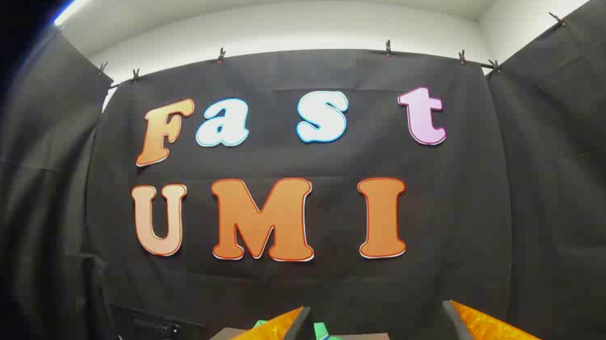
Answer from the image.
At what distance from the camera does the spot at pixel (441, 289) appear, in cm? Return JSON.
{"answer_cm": 82}
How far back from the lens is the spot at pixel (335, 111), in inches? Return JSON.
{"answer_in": 44}
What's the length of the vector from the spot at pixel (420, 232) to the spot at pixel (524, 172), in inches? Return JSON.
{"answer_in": 23}
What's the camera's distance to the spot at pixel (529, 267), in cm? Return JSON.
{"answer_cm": 72}
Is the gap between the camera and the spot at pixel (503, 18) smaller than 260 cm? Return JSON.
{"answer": true}
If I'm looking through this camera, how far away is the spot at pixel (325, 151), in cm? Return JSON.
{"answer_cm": 105}
